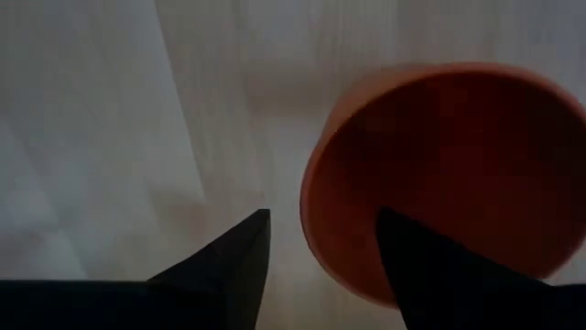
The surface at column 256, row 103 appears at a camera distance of 17.5 cm.
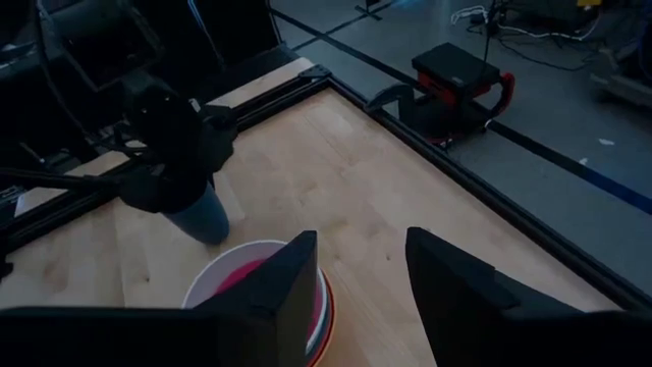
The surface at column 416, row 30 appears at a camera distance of 269.7 cm.
